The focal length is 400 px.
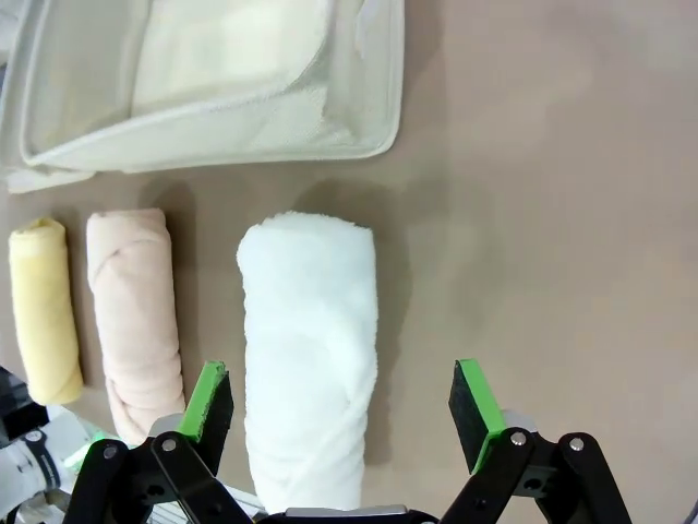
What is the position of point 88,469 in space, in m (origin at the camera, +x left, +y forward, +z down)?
(0.065, 0.074, 0.050)

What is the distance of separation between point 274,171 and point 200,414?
216 millimetres

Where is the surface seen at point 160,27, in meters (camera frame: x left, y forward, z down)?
(0.183, 0.300, -0.234)

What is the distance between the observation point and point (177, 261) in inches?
12.93

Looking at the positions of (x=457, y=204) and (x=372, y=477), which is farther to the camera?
(x=372, y=477)

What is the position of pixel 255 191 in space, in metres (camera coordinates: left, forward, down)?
(0.073, 0.294, -0.061)

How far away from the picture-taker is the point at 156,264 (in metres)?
0.287

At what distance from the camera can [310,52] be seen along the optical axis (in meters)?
0.133

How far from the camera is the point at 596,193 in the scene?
0.220m

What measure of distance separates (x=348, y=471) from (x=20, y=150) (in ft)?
1.173

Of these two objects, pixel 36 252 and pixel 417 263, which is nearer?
pixel 417 263

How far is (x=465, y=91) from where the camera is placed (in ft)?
0.775

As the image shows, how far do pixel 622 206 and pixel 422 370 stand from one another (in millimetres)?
180

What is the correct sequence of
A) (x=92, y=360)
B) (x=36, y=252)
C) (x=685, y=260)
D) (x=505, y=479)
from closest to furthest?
1. (x=505, y=479)
2. (x=685, y=260)
3. (x=36, y=252)
4. (x=92, y=360)

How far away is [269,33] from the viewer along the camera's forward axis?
0.886 feet

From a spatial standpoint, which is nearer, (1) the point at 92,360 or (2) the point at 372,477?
(2) the point at 372,477

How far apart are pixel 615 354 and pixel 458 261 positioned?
0.436 ft

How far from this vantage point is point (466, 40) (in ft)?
0.753

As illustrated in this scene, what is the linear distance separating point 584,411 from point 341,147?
0.824 ft

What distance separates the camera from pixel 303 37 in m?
0.263

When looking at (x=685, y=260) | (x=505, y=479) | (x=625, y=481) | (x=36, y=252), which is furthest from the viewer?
(x=36, y=252)

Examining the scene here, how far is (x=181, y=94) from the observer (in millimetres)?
301

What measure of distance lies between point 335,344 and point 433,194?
116 mm
